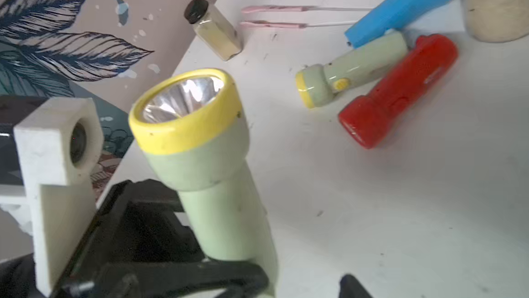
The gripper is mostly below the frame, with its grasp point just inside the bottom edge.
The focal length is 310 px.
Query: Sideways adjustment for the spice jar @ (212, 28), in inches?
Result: Left: 1.8 inches.
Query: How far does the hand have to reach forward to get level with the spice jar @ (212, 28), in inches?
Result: 17.2 inches.
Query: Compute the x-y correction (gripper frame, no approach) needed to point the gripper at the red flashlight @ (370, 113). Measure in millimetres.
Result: Right: 124 millimetres, down: 42 millimetres.
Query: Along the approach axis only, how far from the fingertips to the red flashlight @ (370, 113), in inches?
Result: 8.0 inches.
